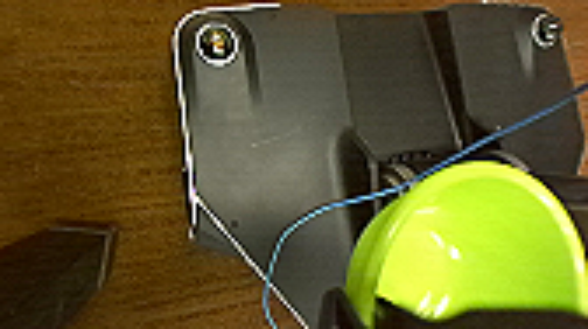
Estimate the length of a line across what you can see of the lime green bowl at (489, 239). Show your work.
Real size ≈ 8.7 cm
Opposite edges: (355, 249), (575, 234)
Apparent size = √((575 - 355)² + (249 - 234)²) = 221 px
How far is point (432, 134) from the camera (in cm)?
51.0
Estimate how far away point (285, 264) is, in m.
0.403
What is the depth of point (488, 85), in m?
0.510
